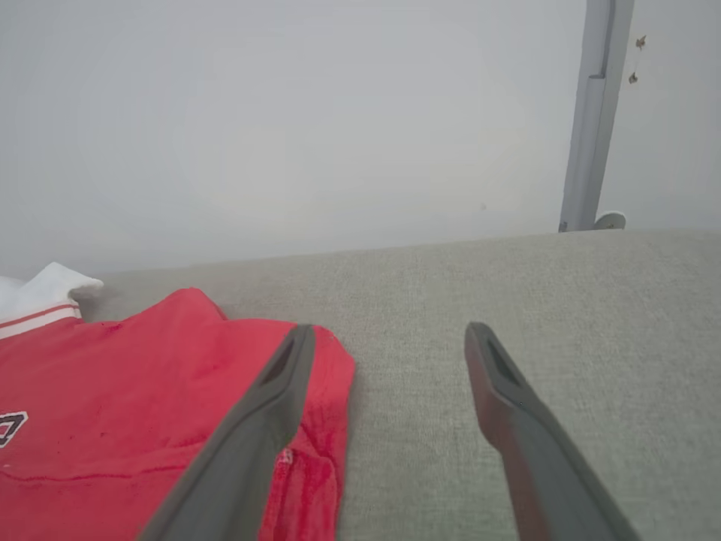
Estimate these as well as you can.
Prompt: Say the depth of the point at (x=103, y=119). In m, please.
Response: 0.494 m.

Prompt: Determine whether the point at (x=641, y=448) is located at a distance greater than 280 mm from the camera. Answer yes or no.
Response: No.

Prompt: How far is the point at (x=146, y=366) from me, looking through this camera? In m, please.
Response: 0.267 m.

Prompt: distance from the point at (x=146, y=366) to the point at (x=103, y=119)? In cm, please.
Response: 39.6 cm.

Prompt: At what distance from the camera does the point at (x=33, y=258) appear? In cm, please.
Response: 64.4 cm.

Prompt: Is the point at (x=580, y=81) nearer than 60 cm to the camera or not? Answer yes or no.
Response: Yes.

